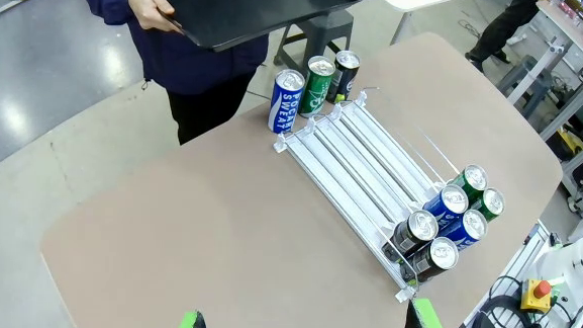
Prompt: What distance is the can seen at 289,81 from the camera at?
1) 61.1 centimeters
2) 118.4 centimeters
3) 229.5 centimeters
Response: 1)

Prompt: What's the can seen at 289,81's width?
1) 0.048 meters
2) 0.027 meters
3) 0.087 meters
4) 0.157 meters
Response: 1)

